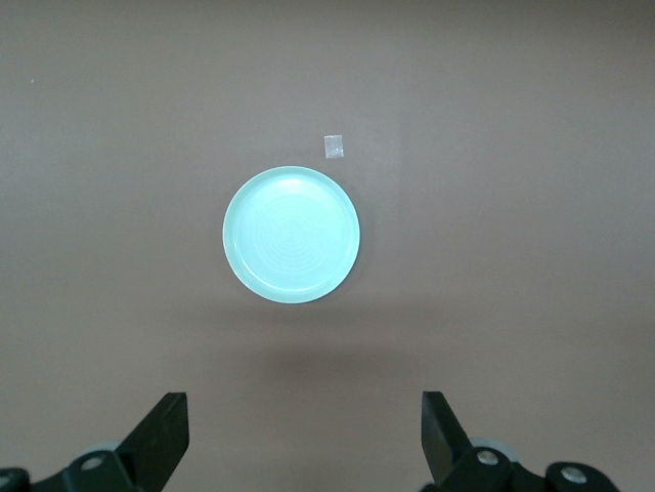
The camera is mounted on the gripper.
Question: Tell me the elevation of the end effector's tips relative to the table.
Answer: 38.6 centimetres

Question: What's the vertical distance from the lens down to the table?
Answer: 54.4 centimetres

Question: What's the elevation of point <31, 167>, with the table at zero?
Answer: 0.0 centimetres

